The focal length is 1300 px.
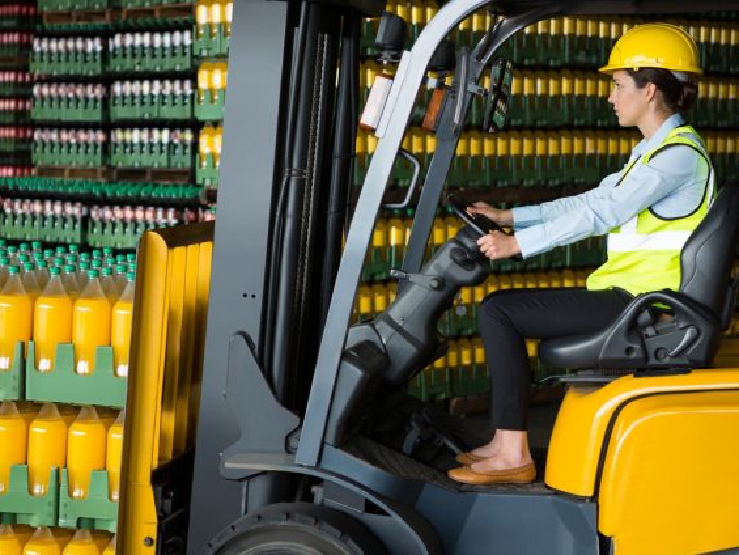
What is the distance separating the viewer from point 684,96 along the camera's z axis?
4.75m

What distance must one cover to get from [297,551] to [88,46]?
943cm

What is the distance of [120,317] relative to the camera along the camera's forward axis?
16.6 feet

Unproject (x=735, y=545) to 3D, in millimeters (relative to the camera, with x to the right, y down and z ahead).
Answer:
(1204, 879, 4277)

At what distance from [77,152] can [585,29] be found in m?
5.15

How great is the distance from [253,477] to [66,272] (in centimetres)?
147

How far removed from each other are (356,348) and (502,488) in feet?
2.34

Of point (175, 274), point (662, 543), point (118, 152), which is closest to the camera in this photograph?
point (662, 543)

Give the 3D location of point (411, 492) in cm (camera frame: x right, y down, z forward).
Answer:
(15, 75, 451)

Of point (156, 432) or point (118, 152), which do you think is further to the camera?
point (118, 152)

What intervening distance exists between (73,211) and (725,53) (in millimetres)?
6221

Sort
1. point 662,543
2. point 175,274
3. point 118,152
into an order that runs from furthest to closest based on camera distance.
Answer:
point 118,152 > point 175,274 > point 662,543

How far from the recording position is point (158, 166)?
12029 millimetres

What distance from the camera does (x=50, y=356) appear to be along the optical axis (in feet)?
16.8

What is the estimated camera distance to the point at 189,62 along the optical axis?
37.9 ft

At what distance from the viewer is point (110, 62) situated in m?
12.5

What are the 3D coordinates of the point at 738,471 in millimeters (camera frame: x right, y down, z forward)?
(1209, 637, 4266)

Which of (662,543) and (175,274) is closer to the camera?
(662,543)

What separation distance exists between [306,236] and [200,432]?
0.84m

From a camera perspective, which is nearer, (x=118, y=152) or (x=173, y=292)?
(x=173, y=292)

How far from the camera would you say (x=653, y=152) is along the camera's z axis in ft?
14.9

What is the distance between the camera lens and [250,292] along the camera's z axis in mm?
4698

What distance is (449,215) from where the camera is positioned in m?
10.1
